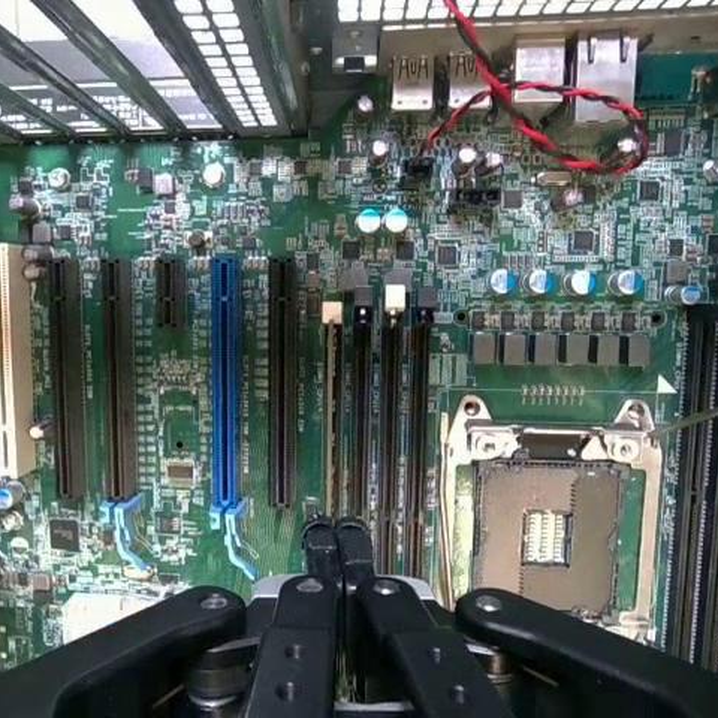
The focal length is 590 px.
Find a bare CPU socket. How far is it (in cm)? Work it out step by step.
Pixel: (549, 530)
Edges: (477, 532), (614, 539)
Size in the image = sqrt((614 - 477)^2 + (539 - 532)^2) = 137 px
True size: about 4.8 cm
Distance = focal length * true size / size in the image = 590 * 4.8 / 137 = 20.7 cm
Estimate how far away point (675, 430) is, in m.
0.205
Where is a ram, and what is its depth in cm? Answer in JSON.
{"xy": [332, 421], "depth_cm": 21.4}
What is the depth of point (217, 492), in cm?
21.7
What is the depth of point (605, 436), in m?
0.202
